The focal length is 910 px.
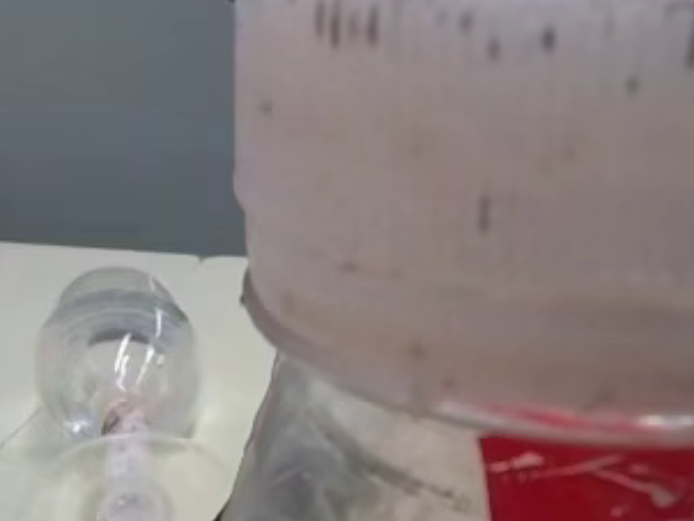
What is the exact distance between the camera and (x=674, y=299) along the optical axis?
0.068m

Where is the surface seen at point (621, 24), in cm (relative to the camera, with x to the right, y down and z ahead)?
(1.7, -1.4, 5.6)

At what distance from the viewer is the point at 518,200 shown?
71 millimetres

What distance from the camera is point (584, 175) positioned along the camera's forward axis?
6.9 centimetres

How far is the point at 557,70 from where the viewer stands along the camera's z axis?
62 mm

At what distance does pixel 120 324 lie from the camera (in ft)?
1.404

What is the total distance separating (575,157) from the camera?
0.225 feet

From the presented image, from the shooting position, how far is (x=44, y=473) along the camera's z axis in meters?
0.400

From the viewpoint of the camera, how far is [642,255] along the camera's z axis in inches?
2.69

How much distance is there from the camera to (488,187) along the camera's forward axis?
0.235 ft
